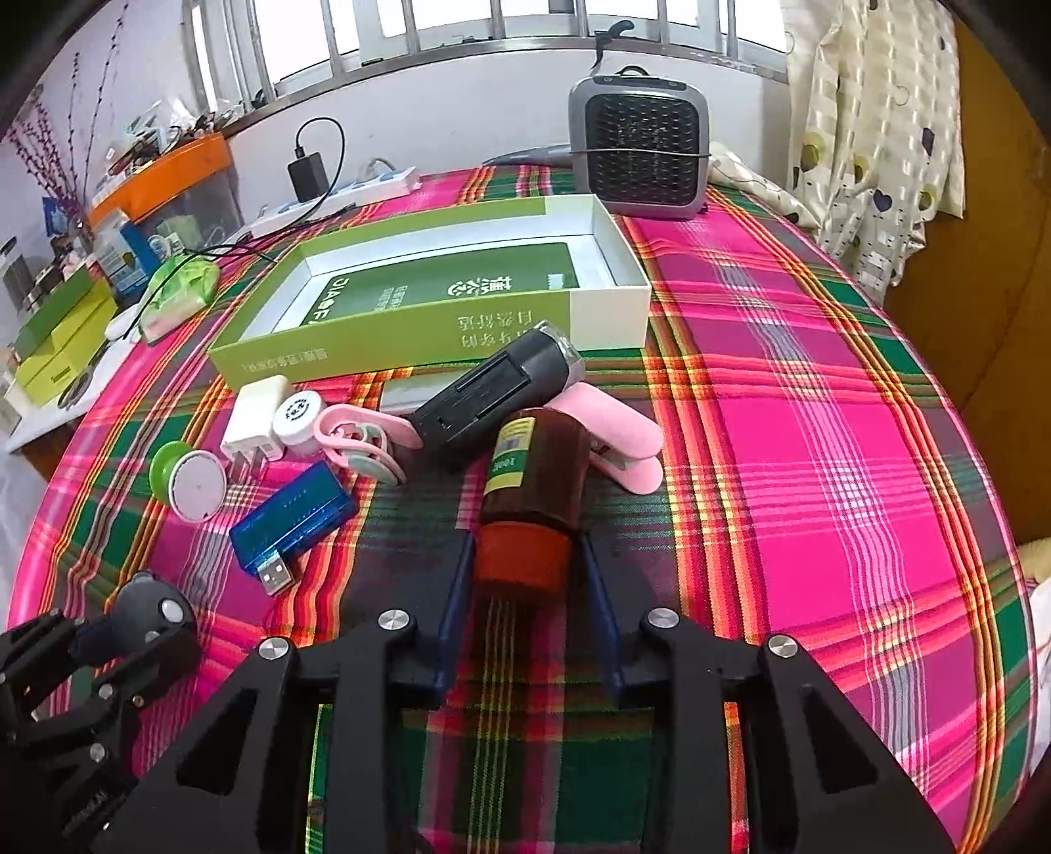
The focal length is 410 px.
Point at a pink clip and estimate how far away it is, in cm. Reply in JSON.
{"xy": [625, 440], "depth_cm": 12.7}
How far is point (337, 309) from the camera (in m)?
0.24
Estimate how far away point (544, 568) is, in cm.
10.3
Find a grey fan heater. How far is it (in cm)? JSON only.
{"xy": [636, 131], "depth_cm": 23.9}
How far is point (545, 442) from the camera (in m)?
0.12
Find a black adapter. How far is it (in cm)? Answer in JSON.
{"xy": [308, 176], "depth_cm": 40.2}
